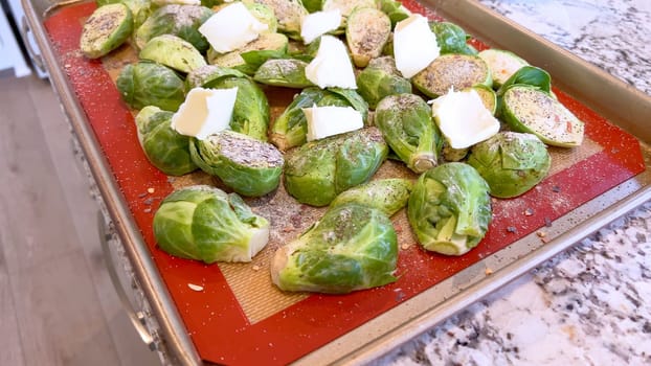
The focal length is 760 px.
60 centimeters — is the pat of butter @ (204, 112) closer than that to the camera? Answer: yes
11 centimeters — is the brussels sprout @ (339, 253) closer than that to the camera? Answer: no
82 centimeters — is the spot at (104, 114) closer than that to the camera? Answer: yes
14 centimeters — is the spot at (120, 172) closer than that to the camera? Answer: no
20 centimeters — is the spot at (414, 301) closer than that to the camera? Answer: no
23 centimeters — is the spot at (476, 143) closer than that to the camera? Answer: no
